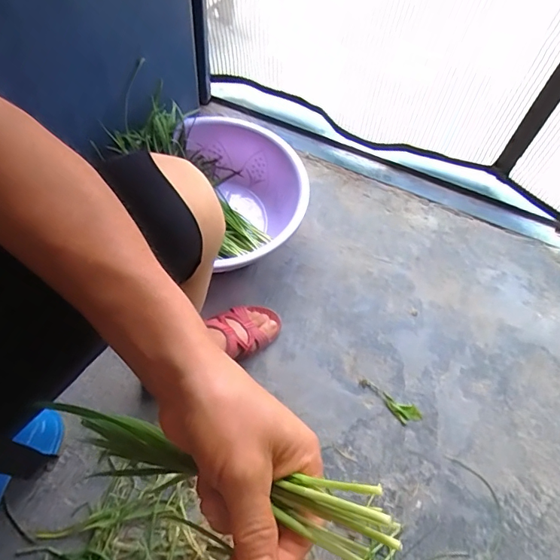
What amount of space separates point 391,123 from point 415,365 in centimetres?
84.1

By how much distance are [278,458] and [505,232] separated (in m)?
0.87

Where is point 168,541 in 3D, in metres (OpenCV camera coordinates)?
(-0.147, 0.344, 0.575)

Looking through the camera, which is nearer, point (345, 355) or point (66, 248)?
point (66, 248)

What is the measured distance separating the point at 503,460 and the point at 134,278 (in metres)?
0.66

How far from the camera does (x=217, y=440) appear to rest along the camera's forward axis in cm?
21.7

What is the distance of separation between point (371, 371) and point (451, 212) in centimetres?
41.8

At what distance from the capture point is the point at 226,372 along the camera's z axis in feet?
0.77

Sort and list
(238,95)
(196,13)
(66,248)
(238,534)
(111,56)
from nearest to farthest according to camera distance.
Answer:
1. (238,534)
2. (66,248)
3. (111,56)
4. (196,13)
5. (238,95)

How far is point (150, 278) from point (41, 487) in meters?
0.52

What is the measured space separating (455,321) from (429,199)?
0.947ft

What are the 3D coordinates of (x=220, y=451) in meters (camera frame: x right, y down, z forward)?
(-0.030, 0.084, 0.216)

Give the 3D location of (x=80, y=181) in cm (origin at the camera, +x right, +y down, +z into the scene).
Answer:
(-12.6, -6.2, 27.7)

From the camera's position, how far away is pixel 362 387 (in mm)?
722

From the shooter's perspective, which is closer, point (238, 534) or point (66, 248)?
point (238, 534)

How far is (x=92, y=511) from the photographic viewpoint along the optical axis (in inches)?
23.35

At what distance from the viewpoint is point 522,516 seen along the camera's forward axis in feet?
2.08

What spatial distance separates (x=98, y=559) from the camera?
56.0 cm

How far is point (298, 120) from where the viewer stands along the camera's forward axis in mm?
1071

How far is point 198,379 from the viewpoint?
8.88 inches

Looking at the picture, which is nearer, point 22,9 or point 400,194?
point 22,9

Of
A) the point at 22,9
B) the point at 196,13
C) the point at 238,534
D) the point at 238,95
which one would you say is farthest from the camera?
the point at 238,95

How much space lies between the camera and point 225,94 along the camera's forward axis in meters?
1.16
